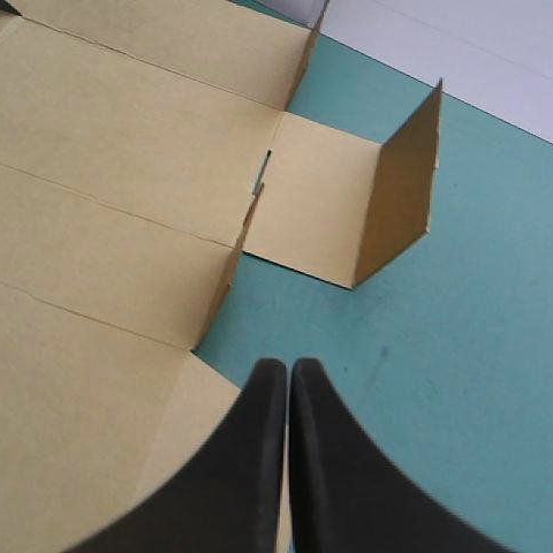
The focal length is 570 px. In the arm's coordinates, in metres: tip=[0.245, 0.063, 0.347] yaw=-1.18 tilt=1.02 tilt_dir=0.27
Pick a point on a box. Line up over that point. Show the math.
Box: at (89, 151)
Spot straight below the gripper: below the image
Gap right in the image ≈ -0.120 m
Gap up in the image ≈ 0.317 m
Image right, in the arm's axes = (cos(yaw), sin(yaw)) = (cos(-1.18), sin(-1.18)) = (0.381, -0.925)
Image up, in the arm's axes = (-sin(yaw), cos(yaw)) = (0.925, 0.381)
Move = gap right × image right + gap up × image up = -0.120 × (0.381, -0.925) + 0.317 × (0.925, 0.381) = (0.248, 0.232) m
Goal = tip + move = (0.245, 0.063) + (0.248, 0.232) = (0.493, 0.295) m
Distance to move = √(0.248² + 0.232²) = 0.340 m
Lined up to begin with (within 0.02 m)? 0.340 ≥ 0.02, so no
